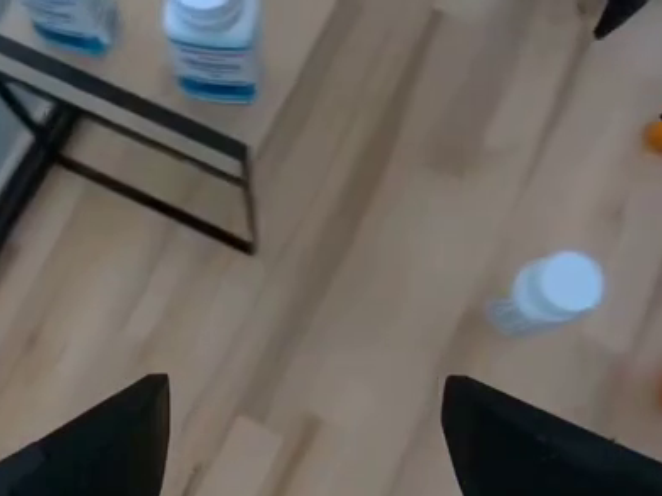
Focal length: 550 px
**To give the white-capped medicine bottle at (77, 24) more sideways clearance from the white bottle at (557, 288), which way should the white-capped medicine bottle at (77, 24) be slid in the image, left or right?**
left

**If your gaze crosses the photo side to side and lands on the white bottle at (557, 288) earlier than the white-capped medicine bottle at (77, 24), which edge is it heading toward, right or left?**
left

